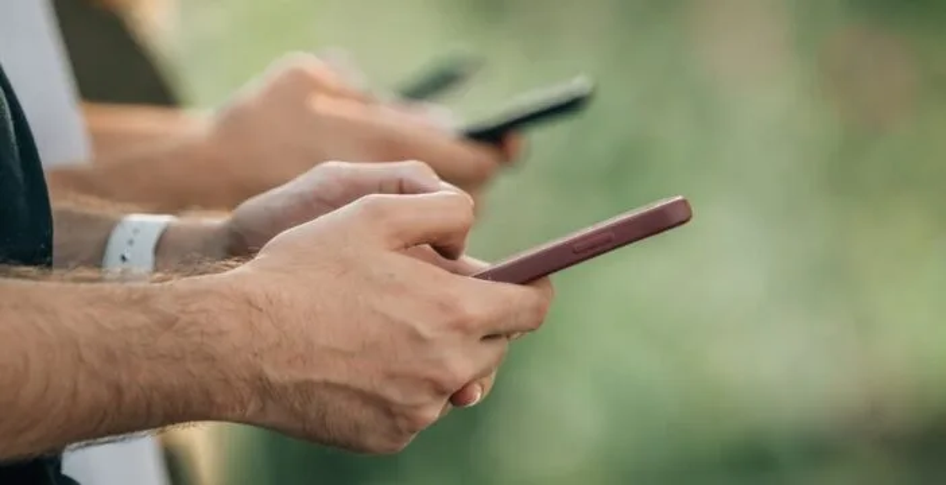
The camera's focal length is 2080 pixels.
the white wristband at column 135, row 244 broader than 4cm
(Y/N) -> N
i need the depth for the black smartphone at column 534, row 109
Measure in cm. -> about 98.6cm
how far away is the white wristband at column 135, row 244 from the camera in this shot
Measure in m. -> about 0.882m
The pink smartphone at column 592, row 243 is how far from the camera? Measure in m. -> about 0.756m
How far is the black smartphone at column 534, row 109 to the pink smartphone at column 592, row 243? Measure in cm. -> about 23.8cm
